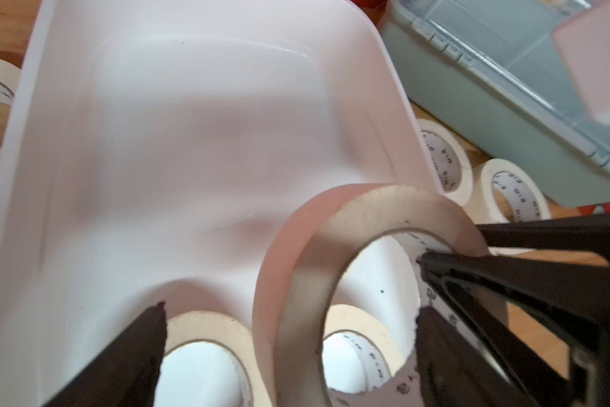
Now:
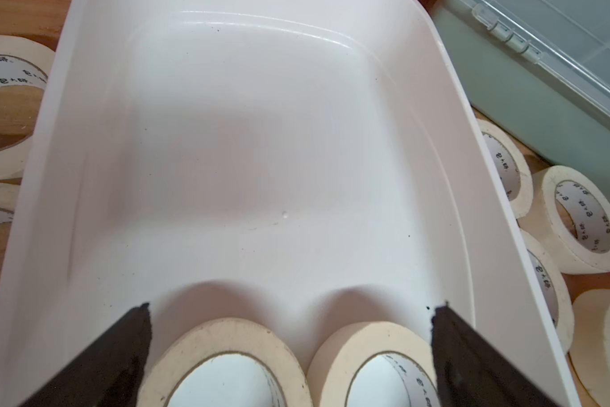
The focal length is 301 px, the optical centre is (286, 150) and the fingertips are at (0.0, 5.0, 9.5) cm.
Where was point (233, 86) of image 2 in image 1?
[198, 96]
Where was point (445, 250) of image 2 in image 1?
[395, 239]
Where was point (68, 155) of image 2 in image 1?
[37, 165]
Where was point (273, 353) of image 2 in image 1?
[238, 339]
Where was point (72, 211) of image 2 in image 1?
[41, 217]
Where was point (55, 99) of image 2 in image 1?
[22, 113]
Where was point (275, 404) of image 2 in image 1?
[242, 386]
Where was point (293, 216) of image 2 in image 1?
[256, 213]
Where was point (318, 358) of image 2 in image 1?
[280, 341]
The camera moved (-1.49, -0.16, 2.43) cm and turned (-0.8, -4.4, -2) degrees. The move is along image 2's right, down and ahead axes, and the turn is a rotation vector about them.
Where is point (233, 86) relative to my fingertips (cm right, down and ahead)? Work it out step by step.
Match in image 1: (198, 96)
Lens distortion: small
Without the rotation = (198, 96) rotated by (0.8, 4.4, 2) degrees = (224, 90)
Disparity in x = 224 - 233 = -9 px, too small to triangulate
Depth by eye ≈ 31.9 cm
Right of the camera ≈ -5.6 cm
Down from the camera ≈ -6.3 cm
From the fingertips = (right, down, depth) - fingertips = (-5.6, -6.3, 31.9) - (0.0, 5.0, 9.5) = (-5.6, -11.3, 22.4) cm
Between the fingers? no
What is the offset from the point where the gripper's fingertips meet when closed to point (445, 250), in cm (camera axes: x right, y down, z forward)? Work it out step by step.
Match in image 1: (395, 239)
Lens distortion: small
Without the rotation = (395, 239) rotated by (0.8, 4.4, 2) degrees = (418, 241)
Disparity in x = 418 - 445 = -27 px
Pixels from centre = 418 - 286 = 132 px
Depth = (focal length × move right - pixels from centre × move ahead) / disparity = (301 × (-1.49) - 132 × 2.43) / (-27) = (-448.49 - 320.76) / (-27) = -769.25 / (-27) = 28.5 cm
Right of the camera ≈ 15.1 cm
Down from the camera ≈ 8.9 cm
From the fingertips = (right, down, depth) - fingertips = (15.1, 8.9, 28.5) - (0.0, 5.0, 9.5) = (15.1, 3.9, 19.0) cm
Between the fingers? no
